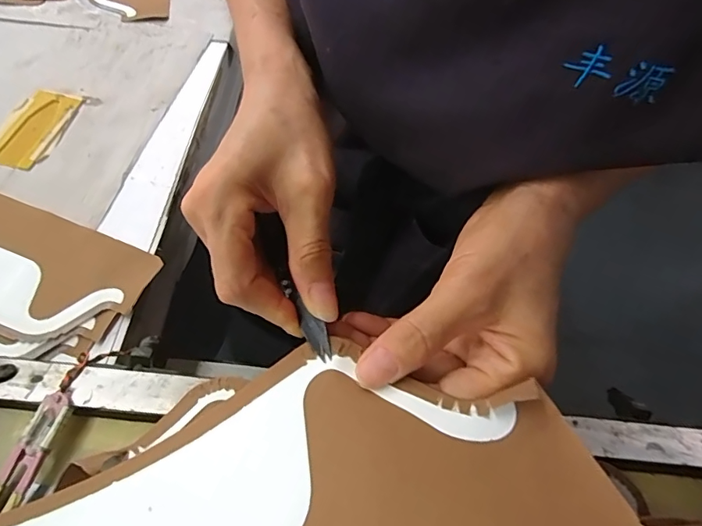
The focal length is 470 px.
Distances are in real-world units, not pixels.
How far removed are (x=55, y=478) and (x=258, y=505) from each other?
0.501 ft

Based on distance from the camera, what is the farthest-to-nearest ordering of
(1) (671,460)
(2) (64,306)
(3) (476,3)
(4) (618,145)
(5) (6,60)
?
(5) (6,60), (2) (64,306), (1) (671,460), (4) (618,145), (3) (476,3)

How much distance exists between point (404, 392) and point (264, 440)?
0.231 feet

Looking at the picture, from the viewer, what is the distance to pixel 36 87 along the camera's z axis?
0.622 m

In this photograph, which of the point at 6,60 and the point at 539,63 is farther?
the point at 6,60

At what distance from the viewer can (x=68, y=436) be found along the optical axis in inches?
11.66

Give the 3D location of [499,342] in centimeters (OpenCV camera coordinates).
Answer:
(6.2, 3.3, 21.0)

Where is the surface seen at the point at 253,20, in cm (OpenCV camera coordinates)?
(-5.6, -13.9, 25.6)

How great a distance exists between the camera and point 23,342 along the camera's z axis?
1.423ft

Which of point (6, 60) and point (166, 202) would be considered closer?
point (166, 202)

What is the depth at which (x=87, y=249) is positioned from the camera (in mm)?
498

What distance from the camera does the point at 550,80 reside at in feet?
0.652

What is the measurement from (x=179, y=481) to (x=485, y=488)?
14.4cm

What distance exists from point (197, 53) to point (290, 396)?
664 millimetres

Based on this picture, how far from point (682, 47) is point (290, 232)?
0.168 m

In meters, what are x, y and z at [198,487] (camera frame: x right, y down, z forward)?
(-0.074, 0.107, 0.233)

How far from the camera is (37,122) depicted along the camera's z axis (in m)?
0.588

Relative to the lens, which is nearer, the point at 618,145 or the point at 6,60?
the point at 618,145

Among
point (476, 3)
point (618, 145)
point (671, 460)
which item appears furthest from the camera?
point (671, 460)

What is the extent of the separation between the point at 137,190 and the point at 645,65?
523mm

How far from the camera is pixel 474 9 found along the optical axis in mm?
189

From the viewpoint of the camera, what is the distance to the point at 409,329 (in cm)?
20.5

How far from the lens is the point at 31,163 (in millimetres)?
548
